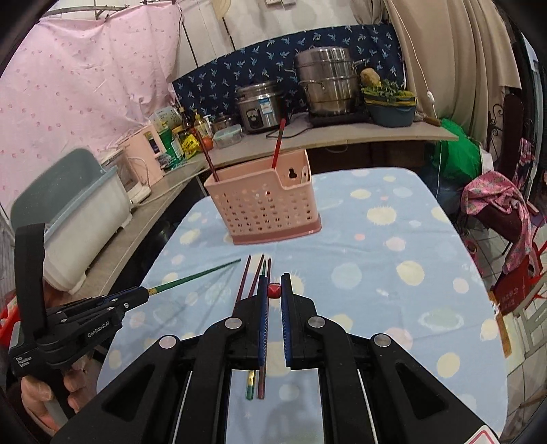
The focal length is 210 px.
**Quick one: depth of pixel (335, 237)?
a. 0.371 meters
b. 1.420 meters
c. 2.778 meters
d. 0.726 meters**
a. 0.371 meters

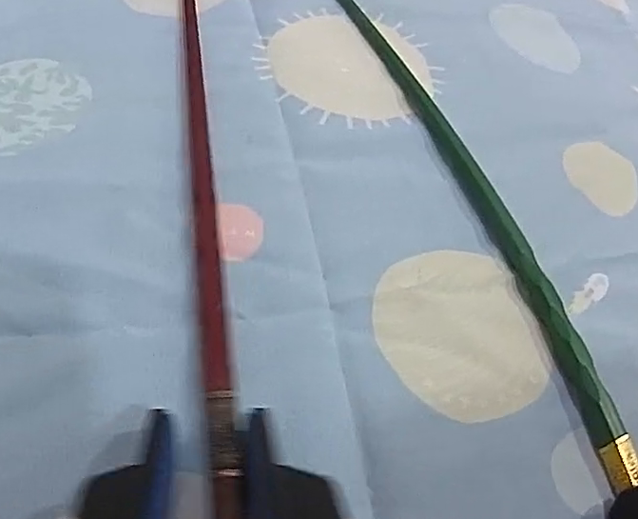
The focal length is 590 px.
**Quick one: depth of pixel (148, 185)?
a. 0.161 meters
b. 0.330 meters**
a. 0.161 meters

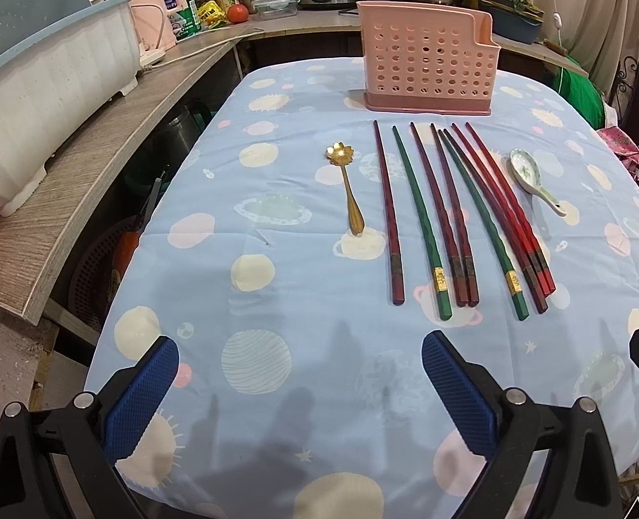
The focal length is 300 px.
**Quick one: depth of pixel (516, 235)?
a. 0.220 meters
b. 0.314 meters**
a. 0.220 meters

